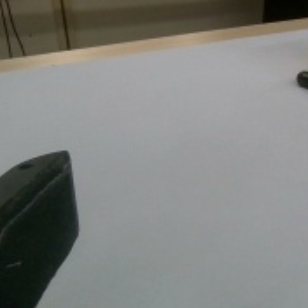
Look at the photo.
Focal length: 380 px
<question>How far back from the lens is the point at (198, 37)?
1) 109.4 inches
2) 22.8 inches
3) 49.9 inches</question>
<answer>2)</answer>
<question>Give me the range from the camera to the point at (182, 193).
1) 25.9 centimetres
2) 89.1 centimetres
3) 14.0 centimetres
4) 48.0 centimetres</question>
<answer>1)</answer>
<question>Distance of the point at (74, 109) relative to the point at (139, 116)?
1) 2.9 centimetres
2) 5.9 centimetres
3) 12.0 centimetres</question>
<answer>2)</answer>
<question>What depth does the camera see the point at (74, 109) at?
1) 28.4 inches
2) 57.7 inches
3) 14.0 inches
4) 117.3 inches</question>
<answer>3)</answer>
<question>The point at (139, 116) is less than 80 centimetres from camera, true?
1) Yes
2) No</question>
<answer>1)</answer>
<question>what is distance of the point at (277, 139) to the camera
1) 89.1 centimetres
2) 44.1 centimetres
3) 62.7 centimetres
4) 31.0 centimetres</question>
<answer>4)</answer>
